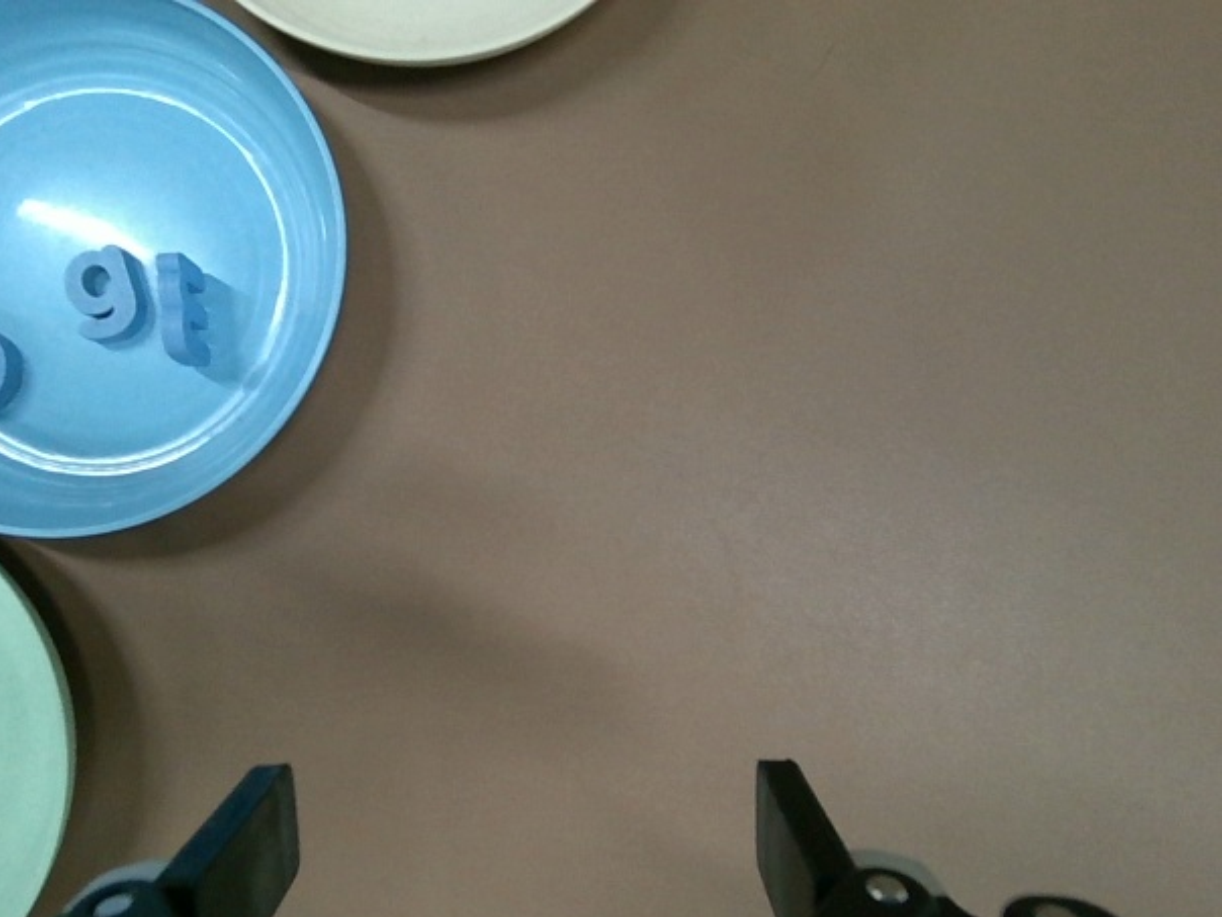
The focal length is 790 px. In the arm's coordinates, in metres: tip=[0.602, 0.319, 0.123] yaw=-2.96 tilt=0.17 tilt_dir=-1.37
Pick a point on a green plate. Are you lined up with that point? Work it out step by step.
Green plate: pixel (1, 723)
Going straight down, the gripper lands at: (548, 669)
Offset right in the image ≈ -0.197 m
Offset up in the image ≈ -0.015 m
Image right, in the arm's axes = (cos(yaw), sin(yaw)) = (cos(-2.96), sin(-2.96)) = (-0.984, -0.181)
Image up, in the arm's axes = (-sin(yaw), cos(yaw)) = (0.181, -0.984)
Move = offset right · image right + offset up · image up = -0.197 · (-0.984, -0.181) + (-0.015) · (0.181, -0.984) = (0.191, 0.050) m
New position = tip + move = (0.602, 0.319) + (0.191, 0.050) = (0.793, 0.369) m
Length of the move = √(0.191² + 0.050²) = 0.197 m
Lined up (within 0.02 m)? 0.197 ≥ 0.02, so no
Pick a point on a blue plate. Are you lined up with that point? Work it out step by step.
Blue plate: pixel (132, 126)
Going straight down, the gripper lands at: (548, 669)
Offset right in the image ≈ -0.153 m
Offset up in the image ≈ 0.206 m
Image right, in the arm's axes = (cos(yaw), sin(yaw)) = (cos(-2.96), sin(-2.96)) = (-0.984, -0.181)
Image up, in the arm's axes = (-sin(yaw), cos(yaw)) = (0.181, -0.984)
Move = offset right · image right + offset up · image up = -0.153 · (-0.984, -0.181) + 0.206 · (0.181, -0.984) = (0.188, -0.175) m
New position = tip + move = (0.602, 0.319) + (0.188, -0.175) = (0.790, 0.144) m
Length of the move = √(0.188² + (-0.175)²) = 0.257 m
Lined up (within 0.02 m)? 0.257 ≥ 0.02, so no
